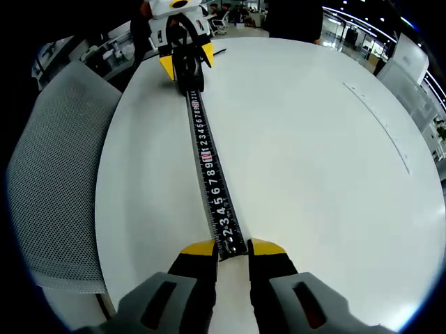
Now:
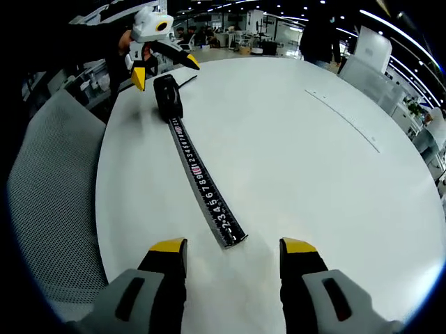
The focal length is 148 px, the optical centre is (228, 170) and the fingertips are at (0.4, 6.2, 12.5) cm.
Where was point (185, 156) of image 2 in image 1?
[197, 137]
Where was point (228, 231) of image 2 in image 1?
[229, 240]
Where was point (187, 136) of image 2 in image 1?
[204, 112]
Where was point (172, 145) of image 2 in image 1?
[186, 122]
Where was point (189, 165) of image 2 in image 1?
[198, 149]
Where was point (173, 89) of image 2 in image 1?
[194, 59]
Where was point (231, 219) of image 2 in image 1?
[234, 227]
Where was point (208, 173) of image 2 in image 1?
[219, 162]
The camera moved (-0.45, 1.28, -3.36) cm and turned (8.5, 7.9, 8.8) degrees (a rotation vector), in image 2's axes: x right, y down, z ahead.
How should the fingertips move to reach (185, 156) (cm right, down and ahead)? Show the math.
In image 1: (197, 137)
Lens distortion: small
Corrected for the turn = (197, 137) rotated by (-8.5, -7.9, -8.8) degrees = (173, 165)
Disparity in x = 173 − 185 = -12 px
Pixels from centre = 173 − 228 = -55 px
Depth = (focal length × move right − pixels from centre × move ahead) / disparity = (148 × (-0.45) − (-55) × (-3.36)) / (-12) = (-66.6 − 184.8) / (-12) = -251.4 / (-12) = 20.9 cm
Right of the camera ≈ -6.3 cm
Down from the camera ≈ -2.2 cm
Offset = (right, down, depth) − fingertips = (-6.3, -2.2, 20.9) − (0.4, 6.2, 12.5) = (-6.7, -8.4, 8.4) cm
Between the fingers? no
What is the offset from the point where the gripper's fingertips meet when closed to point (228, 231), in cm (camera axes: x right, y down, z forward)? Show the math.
In image 1: (229, 240)
Lens distortion: small
Corrected for the turn = (229, 240) rotated by (-8.5, -7.9, -8.8) degrees = (221, 270)
Disparity in y = 270 − 231 = 39 px
Pixels from centre = 270 − 170 = 100 px
Depth = (focal length × move down − pixels from centre × move ahead) / disparity = (148 × 1.28 − 100 × (-3.36)) / 39 = (189.44 − (-336)) / 39 = 525.44 / 39 = 13.5 cm
Right of the camera ≈ 0.0 cm
Down from the camera ≈ 5.8 cm
Offset = (right, down, depth) − fingertips = (0.0, 5.8, 13.5) − (0.4, 6.2, 12.5) = (-0.4, -0.4, 1.0) cm
Between the fingers? maybe
